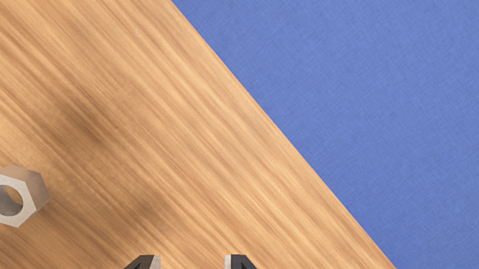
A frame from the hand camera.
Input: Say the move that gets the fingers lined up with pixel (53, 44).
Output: Left: 8.9 centimeters and up: 6.6 centimeters.
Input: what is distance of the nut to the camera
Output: 20.2 centimeters.
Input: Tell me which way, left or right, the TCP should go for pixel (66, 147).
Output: Left.
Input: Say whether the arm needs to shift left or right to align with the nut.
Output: Left.
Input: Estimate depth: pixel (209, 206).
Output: 21.0 centimeters.
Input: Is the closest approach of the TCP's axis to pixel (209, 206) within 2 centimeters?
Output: Nope.
